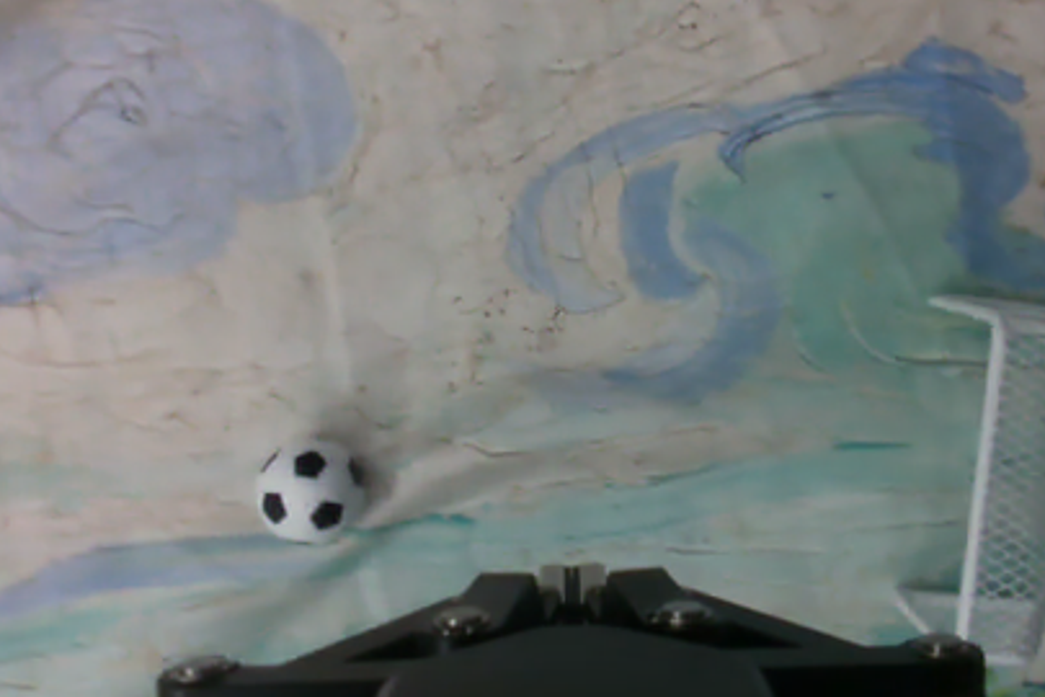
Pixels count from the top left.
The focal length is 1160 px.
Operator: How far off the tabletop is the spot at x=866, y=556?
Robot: ~0 mm
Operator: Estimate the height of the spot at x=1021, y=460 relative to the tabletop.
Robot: ~38 mm
